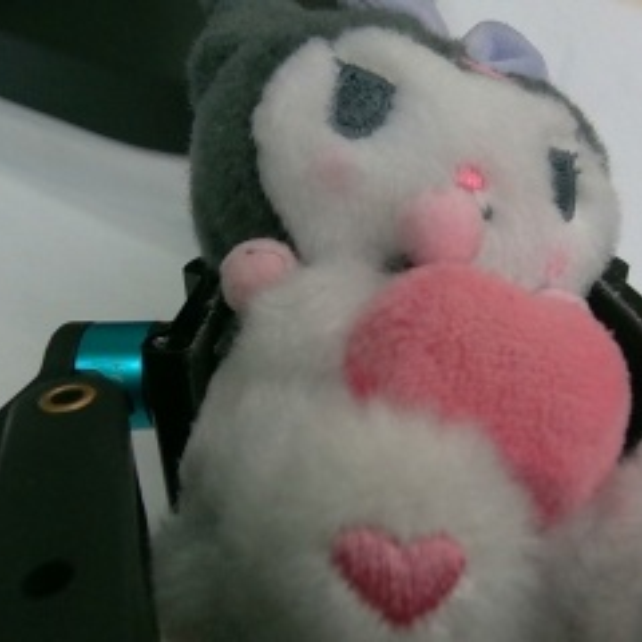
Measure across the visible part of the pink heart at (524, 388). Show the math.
Physical span ≈ 3.2 cm
Edges: (384, 294), (619, 452)
Span in the image = sqrt((619 - 384)^2 + (452 - 294)^2) = 283 px
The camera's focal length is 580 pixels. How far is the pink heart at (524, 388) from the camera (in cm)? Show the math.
Distance = focal length * physical span / span in the image = 580 * 3.2 / 283 = 6.6 cm
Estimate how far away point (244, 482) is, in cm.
6.2
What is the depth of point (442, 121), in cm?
8.1
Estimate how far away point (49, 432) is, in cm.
6.6
